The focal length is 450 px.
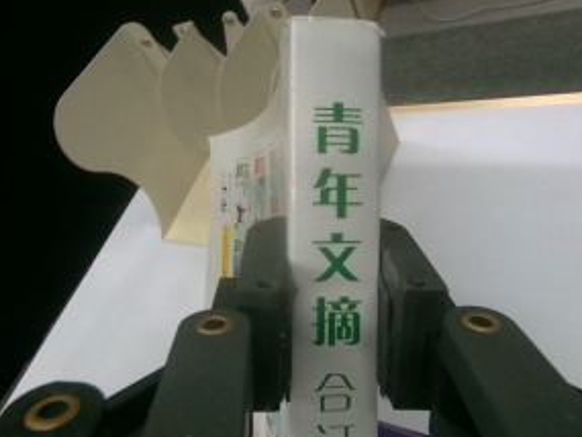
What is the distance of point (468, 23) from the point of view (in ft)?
4.956

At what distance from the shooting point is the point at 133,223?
519 millimetres

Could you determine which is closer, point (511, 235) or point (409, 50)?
point (511, 235)

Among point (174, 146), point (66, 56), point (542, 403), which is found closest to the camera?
point (542, 403)

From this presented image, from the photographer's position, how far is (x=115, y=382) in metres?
0.394

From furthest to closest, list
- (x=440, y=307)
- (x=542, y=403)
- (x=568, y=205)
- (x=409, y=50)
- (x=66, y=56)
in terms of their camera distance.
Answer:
(x=409, y=50) > (x=66, y=56) > (x=568, y=205) > (x=440, y=307) > (x=542, y=403)

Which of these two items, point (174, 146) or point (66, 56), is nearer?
point (174, 146)

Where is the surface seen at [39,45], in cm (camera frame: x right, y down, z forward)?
(-55.5, -38.2, 96.8)

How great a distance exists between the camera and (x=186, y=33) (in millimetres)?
396

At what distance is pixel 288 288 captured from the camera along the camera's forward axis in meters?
0.087

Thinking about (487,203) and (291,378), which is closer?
(291,378)

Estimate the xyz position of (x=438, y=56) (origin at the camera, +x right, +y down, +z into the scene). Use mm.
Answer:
(487, -539, 1482)

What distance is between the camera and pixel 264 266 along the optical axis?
0.280 feet

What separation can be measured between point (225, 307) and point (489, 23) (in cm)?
167.5

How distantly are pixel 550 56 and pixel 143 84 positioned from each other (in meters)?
1.268

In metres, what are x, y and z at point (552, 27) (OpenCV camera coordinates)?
(0.785, -0.575, 1.344)

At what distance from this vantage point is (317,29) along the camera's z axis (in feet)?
0.285

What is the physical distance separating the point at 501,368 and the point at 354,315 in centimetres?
3.2

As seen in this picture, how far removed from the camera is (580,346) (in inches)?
10.38

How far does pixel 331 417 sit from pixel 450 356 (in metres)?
0.032

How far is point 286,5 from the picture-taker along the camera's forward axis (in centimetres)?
214.4

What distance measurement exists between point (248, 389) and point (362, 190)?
4.5 cm

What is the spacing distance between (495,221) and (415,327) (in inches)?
11.23
